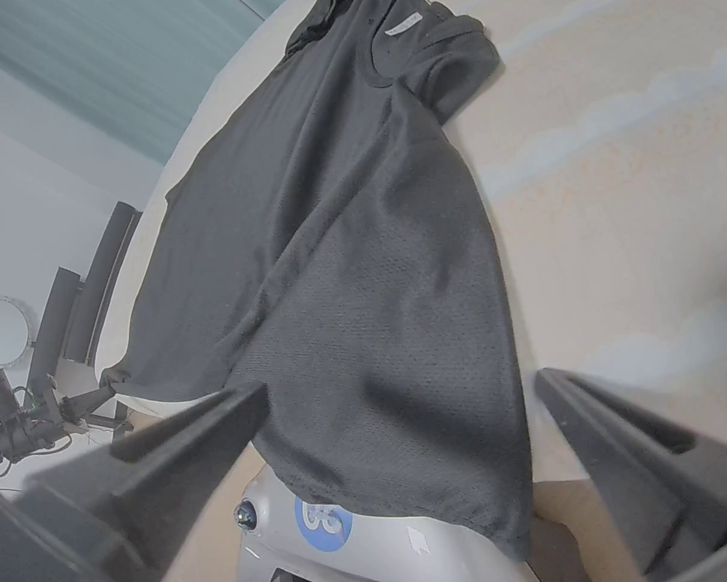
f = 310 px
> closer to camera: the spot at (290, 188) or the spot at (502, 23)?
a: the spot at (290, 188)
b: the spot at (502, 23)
b
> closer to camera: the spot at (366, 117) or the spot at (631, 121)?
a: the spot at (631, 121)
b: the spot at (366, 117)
a
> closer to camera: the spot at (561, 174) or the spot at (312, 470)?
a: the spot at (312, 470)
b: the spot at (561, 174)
b
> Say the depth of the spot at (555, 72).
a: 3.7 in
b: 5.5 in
a
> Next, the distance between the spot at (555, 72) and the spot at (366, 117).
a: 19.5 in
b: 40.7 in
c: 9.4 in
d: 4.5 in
d
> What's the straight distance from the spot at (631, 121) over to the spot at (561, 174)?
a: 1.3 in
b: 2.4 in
a
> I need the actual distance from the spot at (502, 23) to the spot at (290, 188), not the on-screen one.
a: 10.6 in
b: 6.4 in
b
